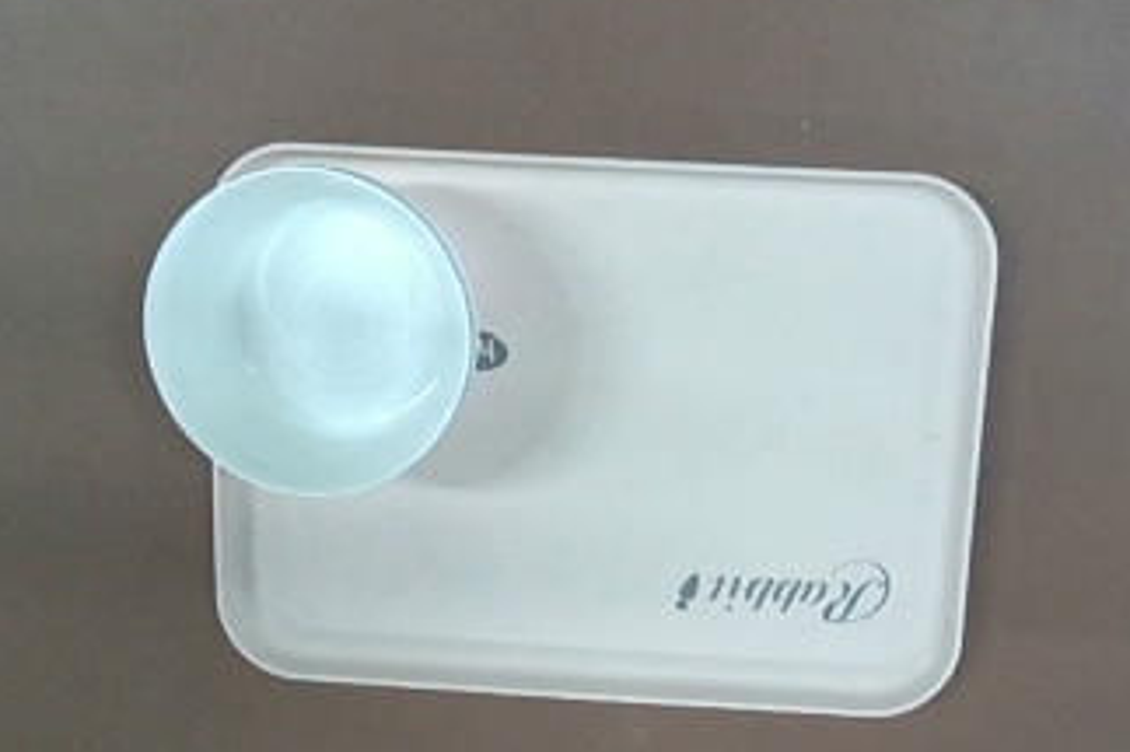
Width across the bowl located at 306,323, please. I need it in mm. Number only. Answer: 119
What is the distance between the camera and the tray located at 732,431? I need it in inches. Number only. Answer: 21.4
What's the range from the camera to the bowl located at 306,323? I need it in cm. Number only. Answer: 52.9
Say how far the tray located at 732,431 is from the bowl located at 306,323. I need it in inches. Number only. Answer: 6.8
